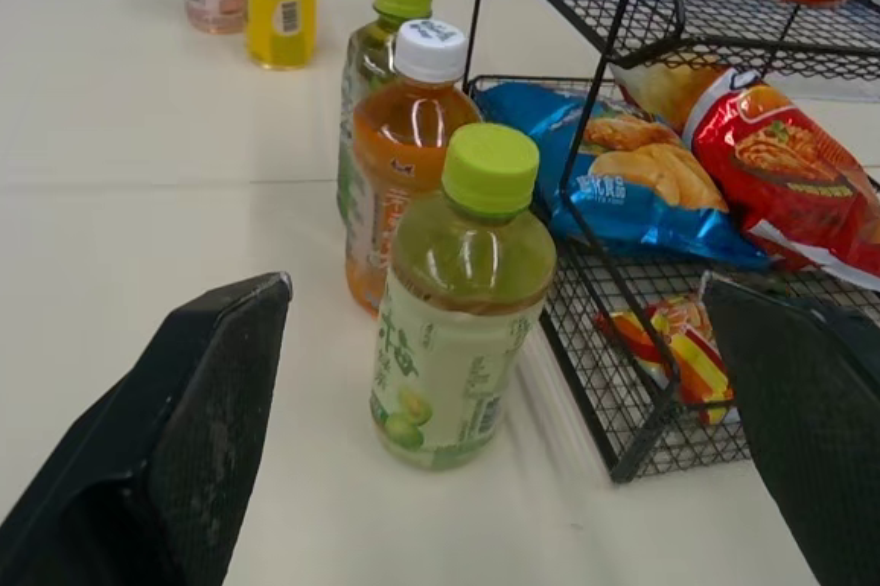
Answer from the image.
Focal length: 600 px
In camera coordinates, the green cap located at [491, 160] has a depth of 19.1 centimetres.
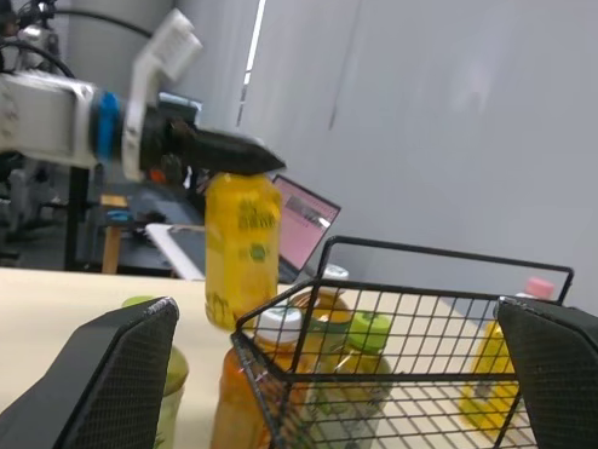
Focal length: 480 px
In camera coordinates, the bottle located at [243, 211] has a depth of 32.4 centimetres.
